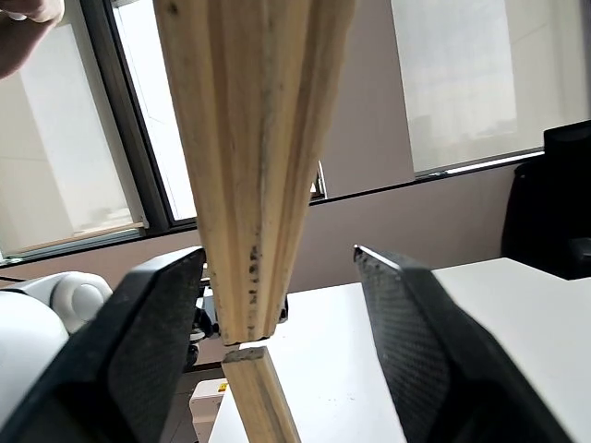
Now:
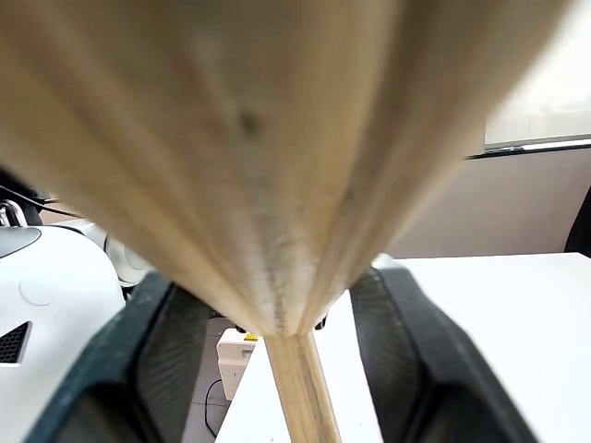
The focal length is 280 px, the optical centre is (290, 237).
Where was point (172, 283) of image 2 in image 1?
on the gripper
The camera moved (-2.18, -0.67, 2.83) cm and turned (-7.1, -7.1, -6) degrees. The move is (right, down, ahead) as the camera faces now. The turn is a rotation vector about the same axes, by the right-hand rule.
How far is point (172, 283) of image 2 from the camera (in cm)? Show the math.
In image 1: it moves with the camera, so can't triangulate
Depth: about 6.9 cm
